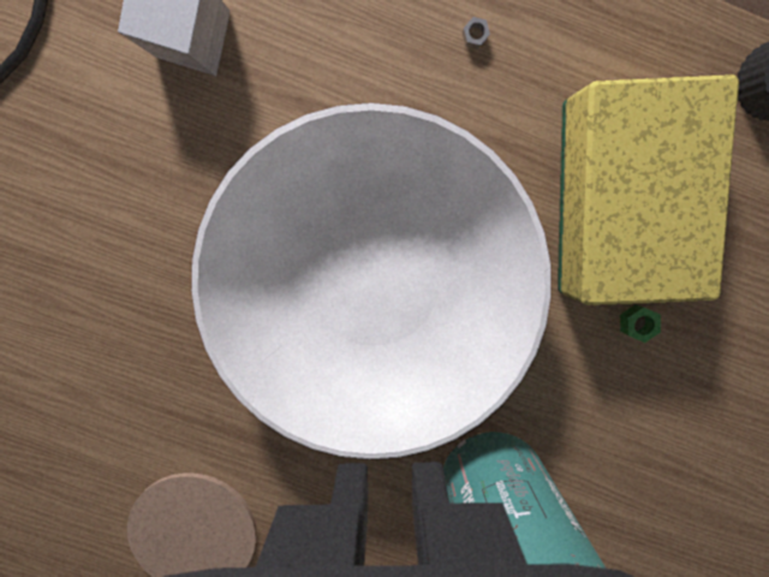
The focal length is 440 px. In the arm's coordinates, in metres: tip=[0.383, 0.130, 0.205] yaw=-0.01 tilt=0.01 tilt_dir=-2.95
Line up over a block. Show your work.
Block: pixel (178, 30)
Where the gripper would land: (389, 335)
Offset right in the image ≈ -0.101 m
Offset up in the image ≈ 0.165 m
Image right, in the arm's axes = (cos(yaw), sin(yaw)) = (cos(-0.01), sin(-0.01)) = (1.000, -0.010)
Image up, in the arm's axes = (-sin(yaw), cos(yaw)) = (0.010, 1.000)
Move = offset right × image right + offset up × image up = -0.101 × (1.000, -0.010) + 0.165 × (0.010, 1.000) = (-0.099, 0.166) m
Target = tip + move = (0.383, 0.130) + (-0.099, 0.166) = (0.284, 0.296) m
Distance to move = √((-0.099)² + 0.166²) = 0.193 m
Lined up before moving (within 0.02 m)? 0.193 ≥ 0.02, so no
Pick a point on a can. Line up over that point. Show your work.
Can: pixel (522, 494)
Where the gripper would land: (389, 335)
Offset right in the image ≈ 0.065 m
Offset up in the image ≈ -0.064 m
Image right, in the arm's axes = (cos(yaw), sin(yaw)) = (cos(-0.01), sin(-0.01)) = (1.000, -0.010)
Image up, in the arm's axes = (-sin(yaw), cos(yaw)) = (0.010, 1.000)
Move = offset right × image right + offset up × image up = 0.065 × (1.000, -0.010) + (-0.064) × (0.010, 1.000) = (0.064, -0.065) m
Target = tip + move = (0.383, 0.130) + (0.064, -0.065) = (0.447, 0.065) m
Distance to move = √(0.064² + (-0.065)²) = 0.091 m
Lined up before moving (within 0.02 m)? 0.091 ≥ 0.02, so no
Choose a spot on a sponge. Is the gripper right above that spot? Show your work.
Sponge: pixel (645, 189)
Where the gripper would land: (389, 335)
Offset right in the image ≈ 0.132 m
Offset up in the image ≈ 0.084 m
Image right, in the arm's axes = (cos(yaw), sin(yaw)) = (cos(-0.01), sin(-0.01)) = (1.000, -0.010)
Image up, in the arm's axes = (-sin(yaw), cos(yaw)) = (0.010, 1.000)
Move = offset right × image right + offset up × image up = 0.132 × (1.000, -0.010) + 0.084 × (0.010, 1.000) = (0.133, 0.083) m
Target = tip + move = (0.383, 0.130) + (0.133, 0.083) = (0.516, 0.213) m
Distance to move = √(0.133² + 0.083²) = 0.157 m
Lined up (within 0.02 m)? 0.157 ≥ 0.02, so no
